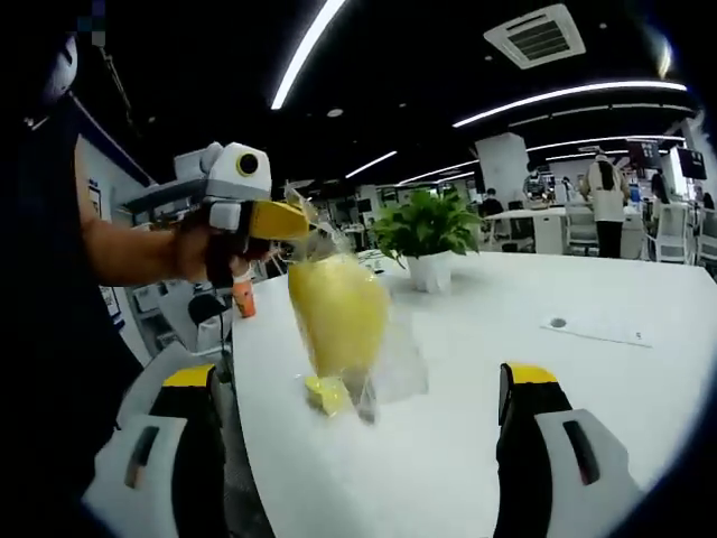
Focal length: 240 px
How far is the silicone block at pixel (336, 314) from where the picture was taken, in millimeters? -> 118
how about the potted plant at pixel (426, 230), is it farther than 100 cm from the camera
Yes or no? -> no
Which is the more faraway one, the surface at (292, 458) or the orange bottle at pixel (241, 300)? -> orange bottle at pixel (241, 300)
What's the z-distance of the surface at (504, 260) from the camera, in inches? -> 34.4
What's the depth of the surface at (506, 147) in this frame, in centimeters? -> 427.4
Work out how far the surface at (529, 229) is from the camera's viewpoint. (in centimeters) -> 288.9
